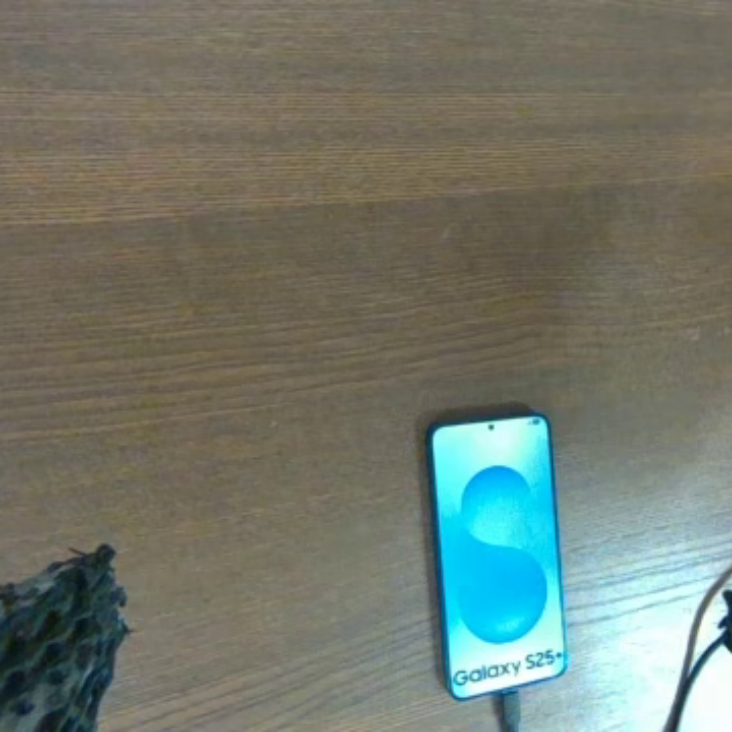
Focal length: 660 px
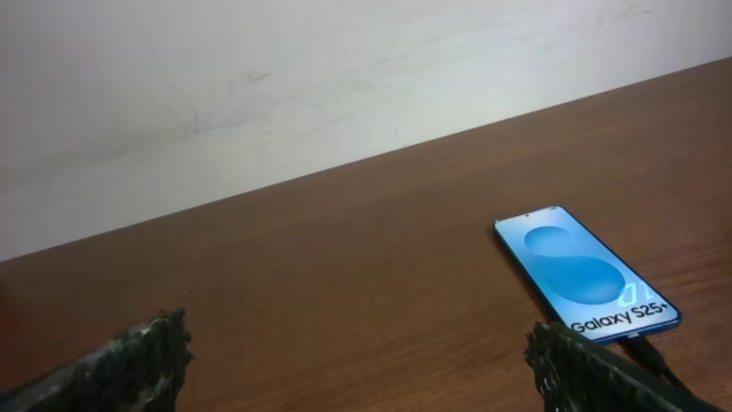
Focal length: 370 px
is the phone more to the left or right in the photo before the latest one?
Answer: Right
